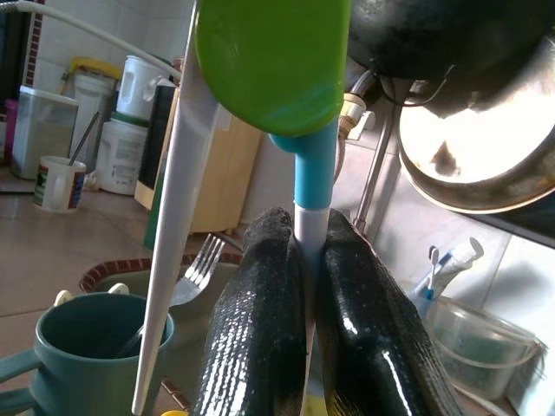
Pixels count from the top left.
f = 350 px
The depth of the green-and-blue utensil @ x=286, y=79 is 59 millimetres.
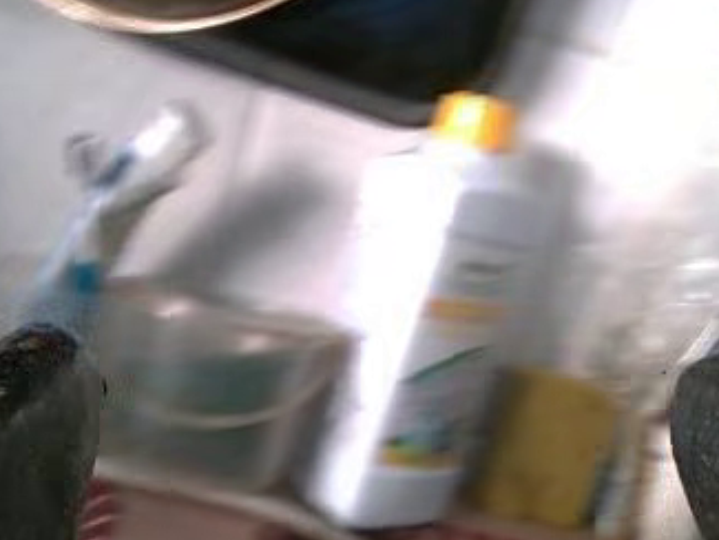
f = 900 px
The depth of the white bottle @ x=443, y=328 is 450 millimetres.
